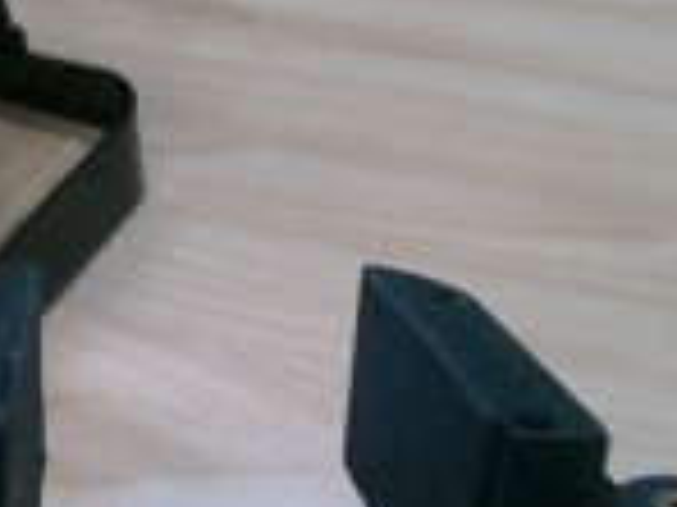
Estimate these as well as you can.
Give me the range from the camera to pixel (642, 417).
225 millimeters.
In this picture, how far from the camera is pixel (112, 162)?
248 millimeters.
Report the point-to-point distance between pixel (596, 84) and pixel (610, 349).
99 millimeters.
